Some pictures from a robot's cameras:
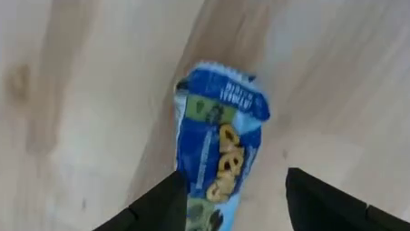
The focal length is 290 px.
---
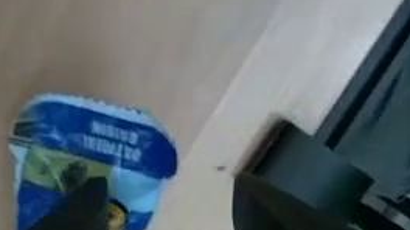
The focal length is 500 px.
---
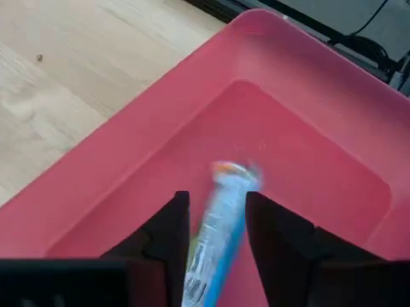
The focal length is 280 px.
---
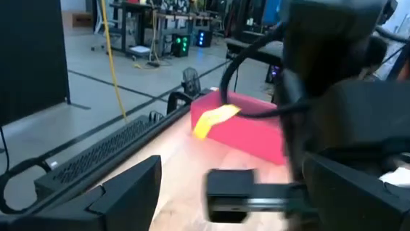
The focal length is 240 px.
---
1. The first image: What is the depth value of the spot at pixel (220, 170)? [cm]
Around 10.6 centimeters
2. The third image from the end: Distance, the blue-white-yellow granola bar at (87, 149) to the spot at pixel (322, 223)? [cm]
Around 4.7 centimeters
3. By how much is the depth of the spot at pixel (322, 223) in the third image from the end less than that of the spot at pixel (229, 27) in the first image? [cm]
2.1 centimeters
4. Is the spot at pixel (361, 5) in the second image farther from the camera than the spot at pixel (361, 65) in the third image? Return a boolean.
False
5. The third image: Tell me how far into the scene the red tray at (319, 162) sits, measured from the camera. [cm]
Around 23.7 centimeters
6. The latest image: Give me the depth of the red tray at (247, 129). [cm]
Around 50.7 centimeters
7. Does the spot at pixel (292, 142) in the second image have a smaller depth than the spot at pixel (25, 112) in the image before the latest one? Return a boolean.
True
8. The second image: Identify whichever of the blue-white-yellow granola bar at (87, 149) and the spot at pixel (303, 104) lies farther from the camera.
The spot at pixel (303, 104)
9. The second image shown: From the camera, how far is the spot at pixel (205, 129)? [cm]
Around 14.1 centimeters
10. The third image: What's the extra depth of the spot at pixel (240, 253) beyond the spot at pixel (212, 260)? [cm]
Around 2.8 centimeters
